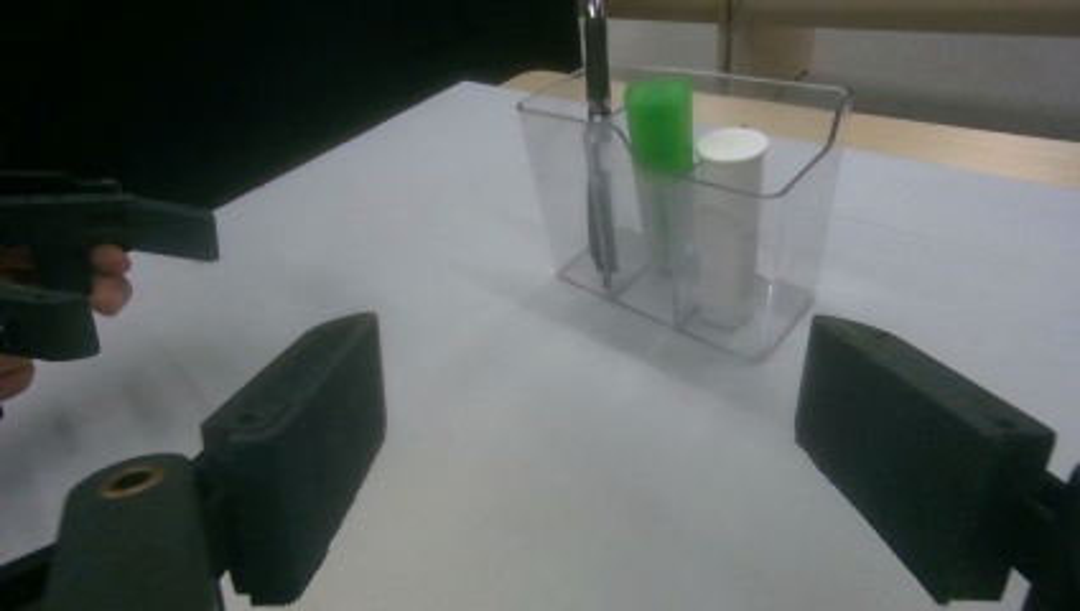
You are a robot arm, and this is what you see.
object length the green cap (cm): 3.4
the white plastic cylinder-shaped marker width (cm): 2.3
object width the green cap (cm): 2.3
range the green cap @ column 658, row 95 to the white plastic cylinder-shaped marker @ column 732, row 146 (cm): 3.7
